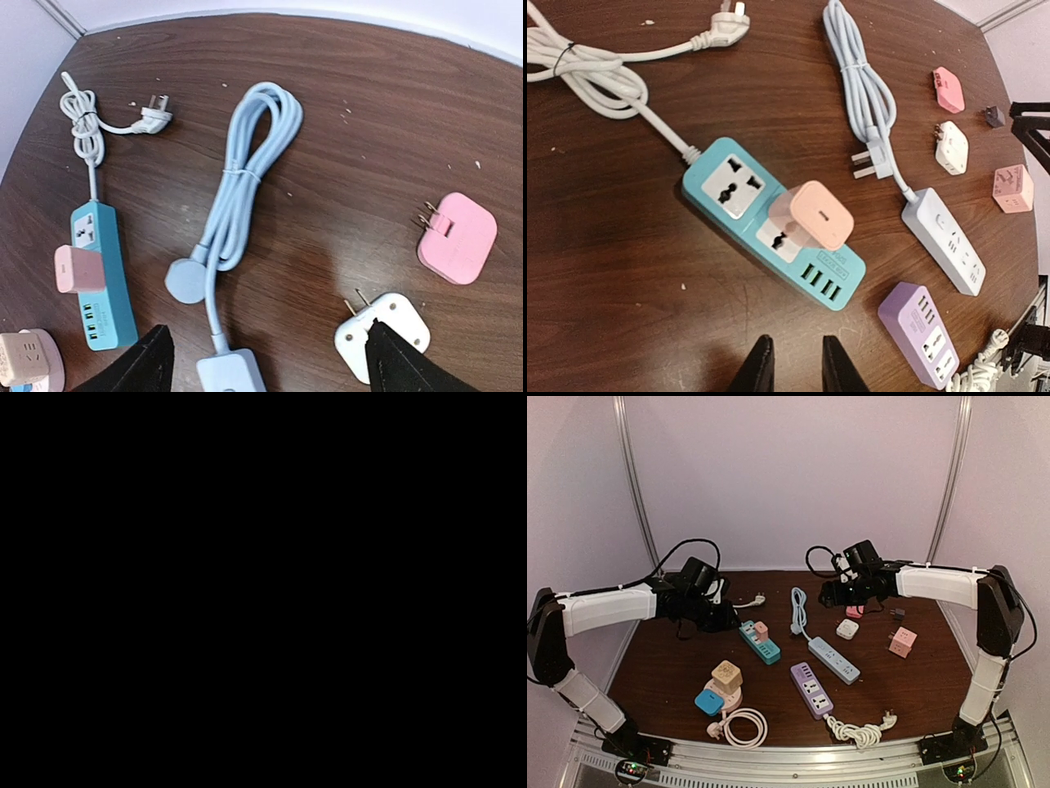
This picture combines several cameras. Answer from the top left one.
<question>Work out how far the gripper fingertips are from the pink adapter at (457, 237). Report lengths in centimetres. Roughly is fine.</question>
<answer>Approximately 17 centimetres.</answer>
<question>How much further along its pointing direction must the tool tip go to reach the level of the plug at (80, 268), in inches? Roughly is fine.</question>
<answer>Approx. 4 inches.</answer>
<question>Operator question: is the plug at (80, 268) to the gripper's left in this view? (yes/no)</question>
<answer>Yes</answer>
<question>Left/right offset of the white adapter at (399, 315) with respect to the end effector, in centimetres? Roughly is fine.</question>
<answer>About 10 centimetres to the right.</answer>
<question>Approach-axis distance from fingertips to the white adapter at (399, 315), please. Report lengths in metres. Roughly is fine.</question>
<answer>0.06 metres in the pointing direction.</answer>
